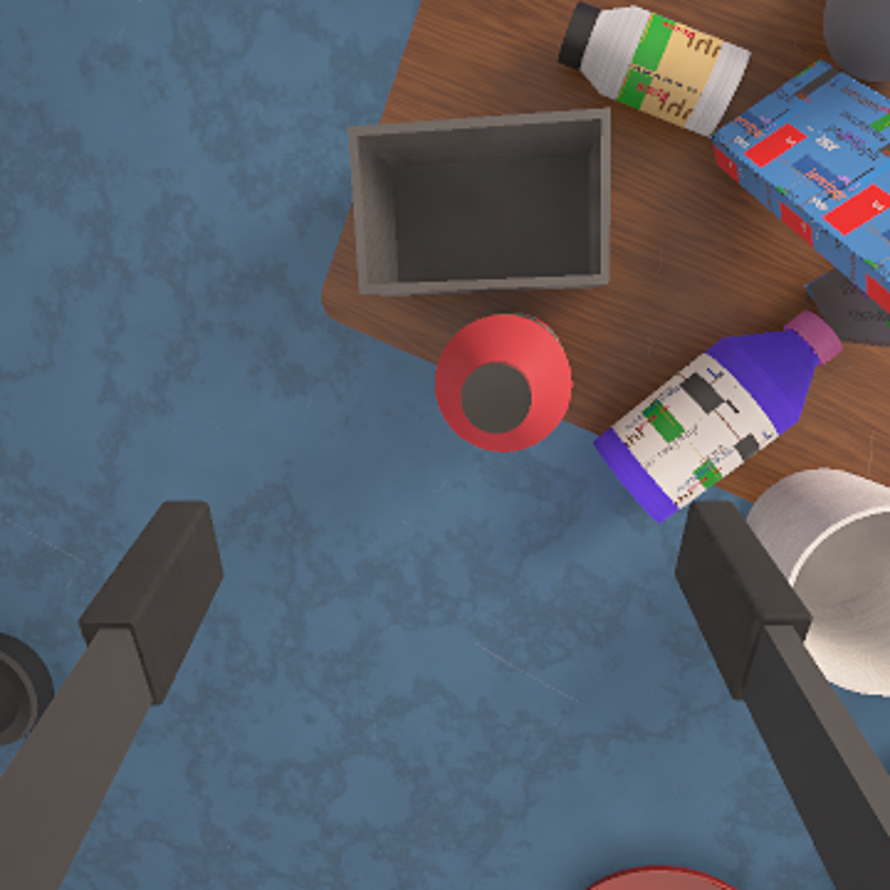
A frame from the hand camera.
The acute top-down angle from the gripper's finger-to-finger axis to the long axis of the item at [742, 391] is 42 degrees.
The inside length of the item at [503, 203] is 4.7 inches.
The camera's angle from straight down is 15 degrees.
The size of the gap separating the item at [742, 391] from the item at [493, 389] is 1.3 inches.
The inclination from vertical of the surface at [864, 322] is 0 degrees.
